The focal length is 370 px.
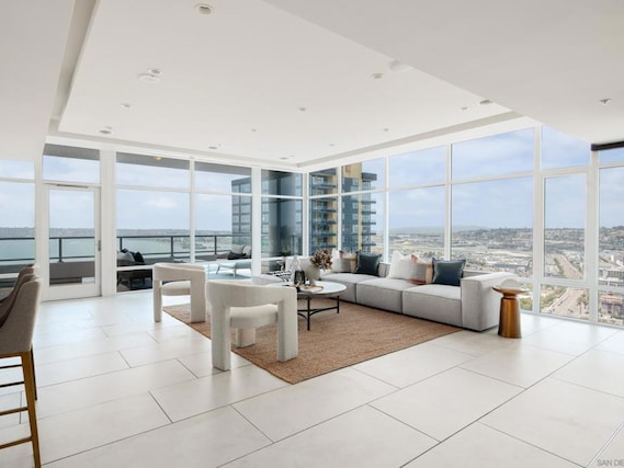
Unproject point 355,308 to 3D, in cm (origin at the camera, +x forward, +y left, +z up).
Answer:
(595, -69, -119)

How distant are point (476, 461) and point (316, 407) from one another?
107 cm

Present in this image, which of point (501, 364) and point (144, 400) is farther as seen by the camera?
point (501, 364)

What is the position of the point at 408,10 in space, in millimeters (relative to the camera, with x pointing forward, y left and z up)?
(2017, -517, 1203)

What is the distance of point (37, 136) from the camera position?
4270mm

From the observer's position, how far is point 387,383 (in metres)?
3.13

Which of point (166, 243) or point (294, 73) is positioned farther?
point (166, 243)

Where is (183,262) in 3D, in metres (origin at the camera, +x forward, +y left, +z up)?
(7.87, 2.73, -0.61)

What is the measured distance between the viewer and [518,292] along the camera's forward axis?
445cm

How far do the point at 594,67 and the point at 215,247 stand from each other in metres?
7.11

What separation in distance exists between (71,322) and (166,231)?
2912mm

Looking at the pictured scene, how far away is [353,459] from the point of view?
82.8 inches

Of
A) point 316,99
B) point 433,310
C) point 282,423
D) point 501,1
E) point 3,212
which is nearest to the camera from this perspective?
point 501,1

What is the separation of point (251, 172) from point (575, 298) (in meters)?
6.70

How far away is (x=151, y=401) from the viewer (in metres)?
2.76

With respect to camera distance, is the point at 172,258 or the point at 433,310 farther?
the point at 172,258

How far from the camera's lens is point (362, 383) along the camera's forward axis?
312cm

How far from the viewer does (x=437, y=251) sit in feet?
22.6

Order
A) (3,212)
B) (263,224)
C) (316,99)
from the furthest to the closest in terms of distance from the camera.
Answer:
1. (263,224)
2. (3,212)
3. (316,99)

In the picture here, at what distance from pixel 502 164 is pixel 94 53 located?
5.70 metres

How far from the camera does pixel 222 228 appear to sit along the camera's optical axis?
8.37m

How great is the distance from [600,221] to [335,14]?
4951 millimetres

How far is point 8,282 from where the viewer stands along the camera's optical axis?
600 centimetres
